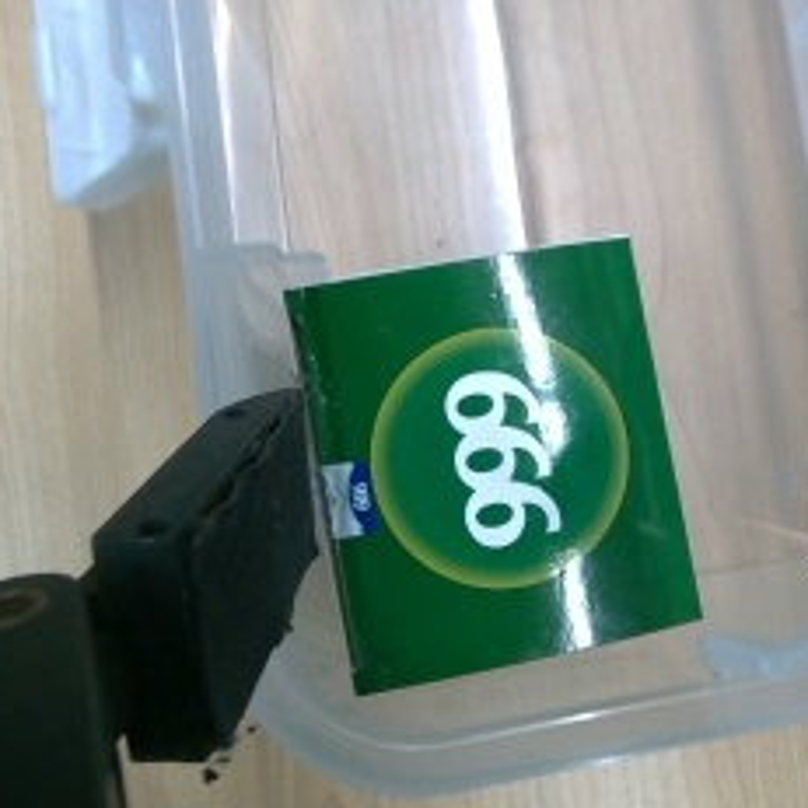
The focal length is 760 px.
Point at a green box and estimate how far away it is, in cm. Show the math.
Location: (473, 362)
Edges: (459, 263), (529, 659)
Span in the image = √((529 - 459)² + (659 - 263)²) = 402 px
Physical span ≈ 8.4 cm
Distance = focal length × physical span / span in the image = 760 × 8.4 / 402 = 15.9 cm
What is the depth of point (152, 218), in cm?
23.1
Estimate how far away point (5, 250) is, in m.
0.224
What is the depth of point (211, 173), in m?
0.150
